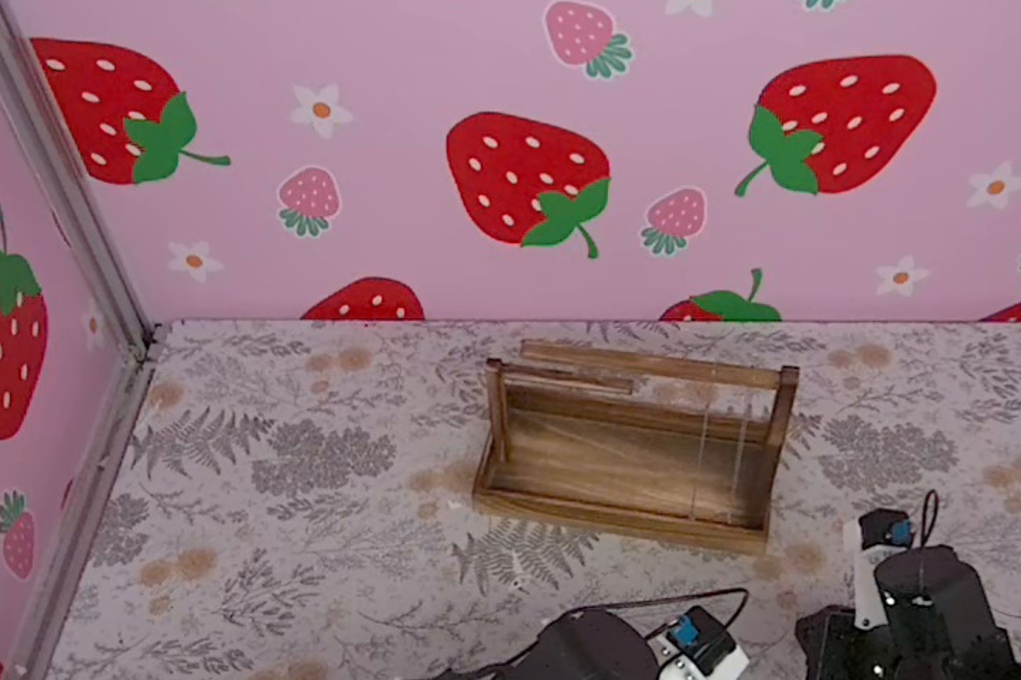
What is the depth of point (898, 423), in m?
1.154
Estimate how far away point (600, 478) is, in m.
1.101
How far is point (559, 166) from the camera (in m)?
1.110
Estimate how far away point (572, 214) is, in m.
1.152
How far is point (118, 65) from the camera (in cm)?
102.3
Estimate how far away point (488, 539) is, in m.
1.055
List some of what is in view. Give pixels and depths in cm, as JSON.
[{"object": "wooden jewelry display stand", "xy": [581, 433], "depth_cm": 113.4}]
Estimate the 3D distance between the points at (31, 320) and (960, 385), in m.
1.015
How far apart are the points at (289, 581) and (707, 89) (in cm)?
64.5
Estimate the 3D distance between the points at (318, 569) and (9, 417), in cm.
33.7
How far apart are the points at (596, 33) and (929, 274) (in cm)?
51.0
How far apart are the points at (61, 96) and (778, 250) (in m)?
0.775
